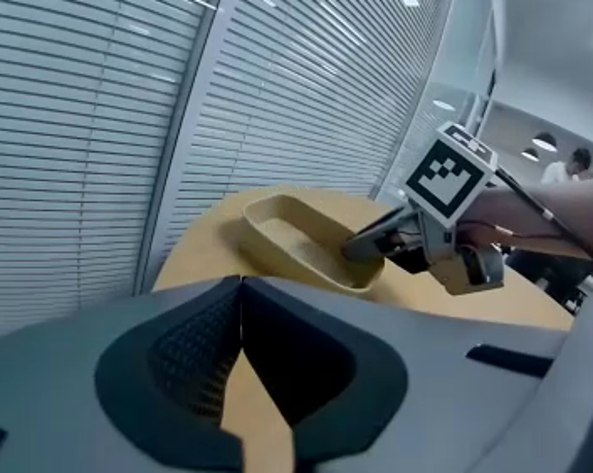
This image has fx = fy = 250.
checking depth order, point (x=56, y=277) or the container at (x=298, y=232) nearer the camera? container at (x=298, y=232)
